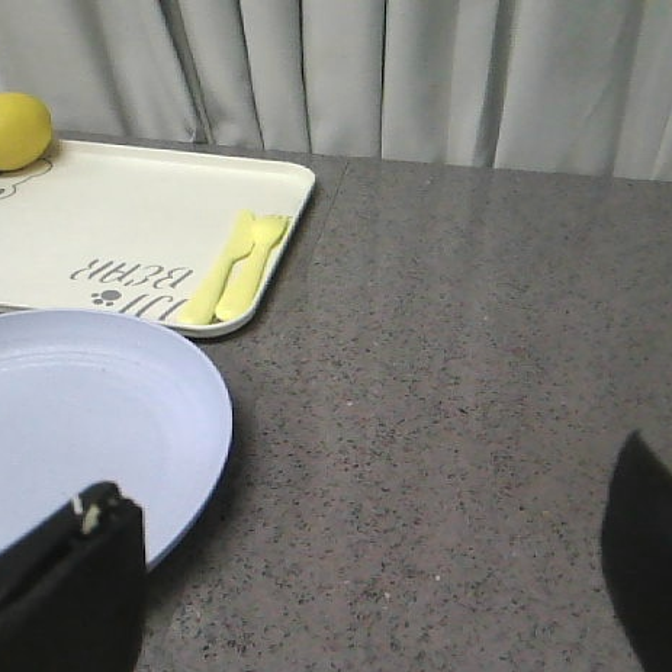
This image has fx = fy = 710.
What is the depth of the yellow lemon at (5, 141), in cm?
61.8
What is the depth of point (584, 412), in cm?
42.6
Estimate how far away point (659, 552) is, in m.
0.096
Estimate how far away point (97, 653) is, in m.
0.100
